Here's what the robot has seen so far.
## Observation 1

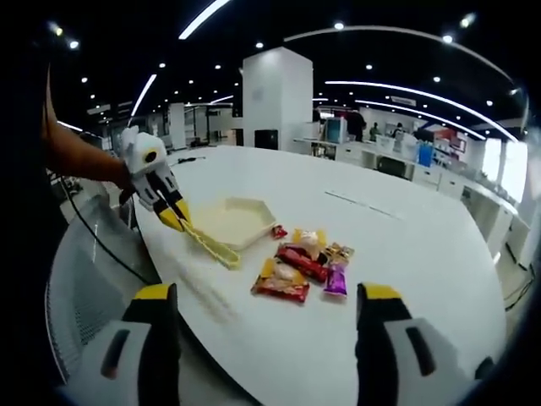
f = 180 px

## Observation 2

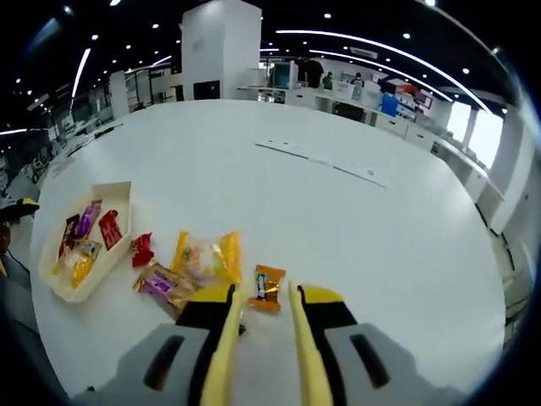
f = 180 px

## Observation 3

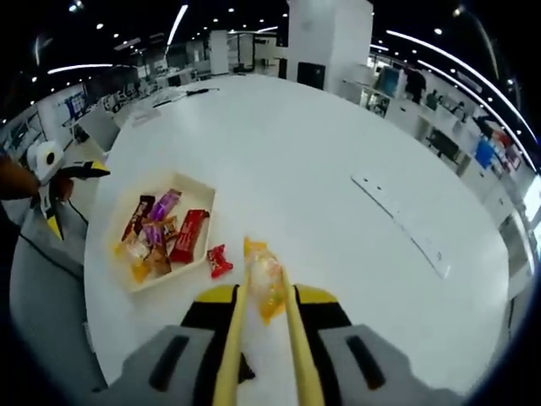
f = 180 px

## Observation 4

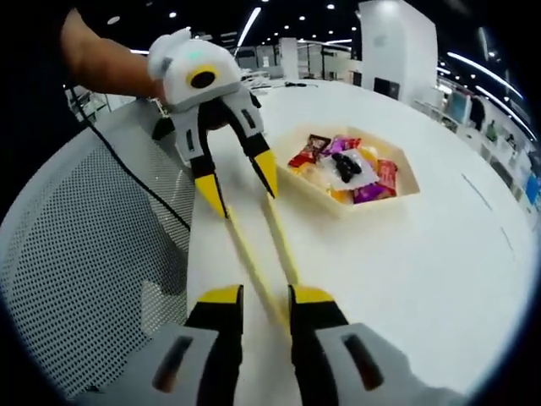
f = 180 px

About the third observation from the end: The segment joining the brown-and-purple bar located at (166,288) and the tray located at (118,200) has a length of 0.20 m.
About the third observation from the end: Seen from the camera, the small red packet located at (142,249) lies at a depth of 0.15 m.
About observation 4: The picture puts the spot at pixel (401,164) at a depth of 0.20 m.
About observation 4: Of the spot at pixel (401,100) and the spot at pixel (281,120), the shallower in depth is the spot at pixel (281,120).
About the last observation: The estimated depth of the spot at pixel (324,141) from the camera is 0.25 m.
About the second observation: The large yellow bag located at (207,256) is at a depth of 0.15 m.
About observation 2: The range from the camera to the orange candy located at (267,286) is 0.14 m.
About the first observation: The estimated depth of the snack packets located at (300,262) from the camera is 0.29 m.
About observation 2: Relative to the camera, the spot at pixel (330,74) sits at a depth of 4.82 m.
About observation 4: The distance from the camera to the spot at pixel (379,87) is 1.76 m.
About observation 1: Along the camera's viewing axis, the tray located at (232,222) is 0.44 m out.
